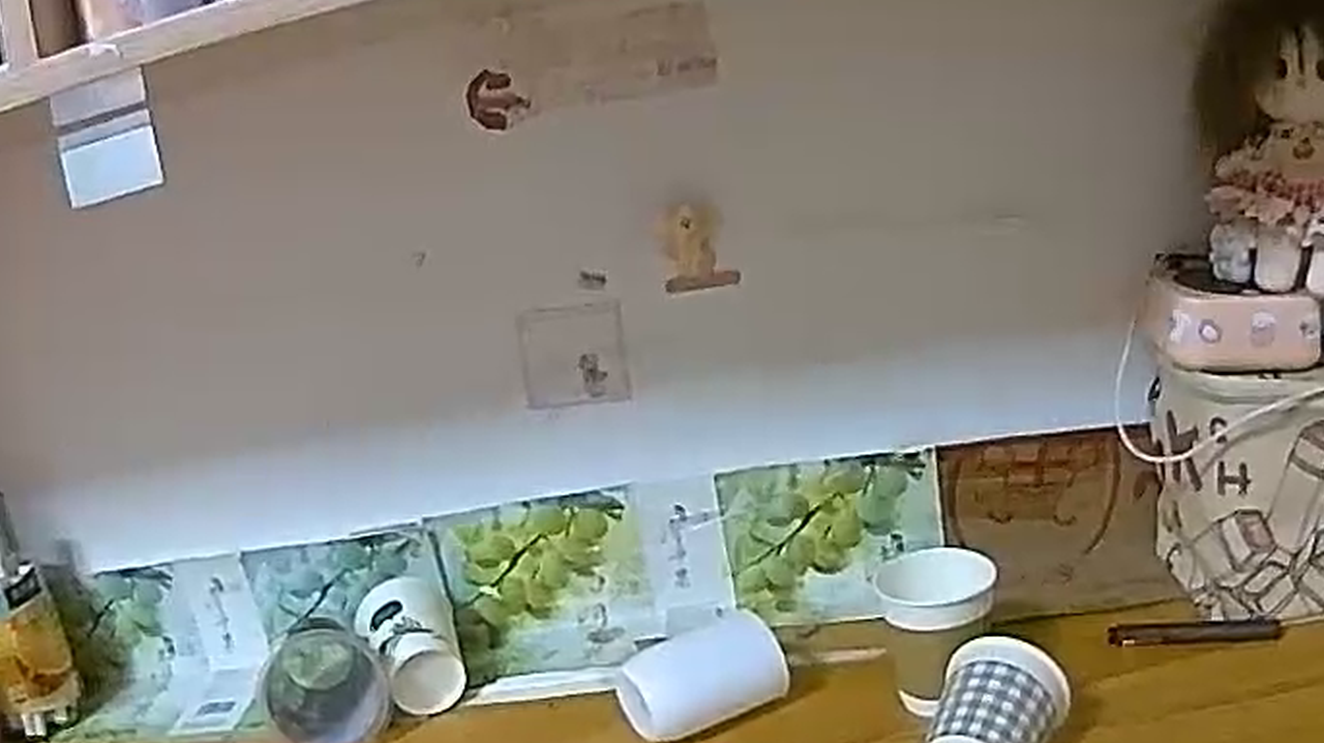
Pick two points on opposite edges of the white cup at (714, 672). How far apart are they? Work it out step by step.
Actual size: about 10.0 cm
Endpoints: (624, 711), (779, 645)
Apparent size = sqrt((779 - 624)^2 + (711 - 645)^2) = 168 px
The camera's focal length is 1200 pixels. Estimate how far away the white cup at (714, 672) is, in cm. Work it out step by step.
Depth = focal length * actual size / apparent size = 1200 * 10.0 / 168 = 71.4 cm
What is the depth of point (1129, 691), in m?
0.675
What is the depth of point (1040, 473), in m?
0.824
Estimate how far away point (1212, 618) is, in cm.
72.4
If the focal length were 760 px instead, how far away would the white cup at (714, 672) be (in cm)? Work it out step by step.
Depth = focal length * actual size / apparent size = 760 * 10.0 / 168 = 45.2 cm
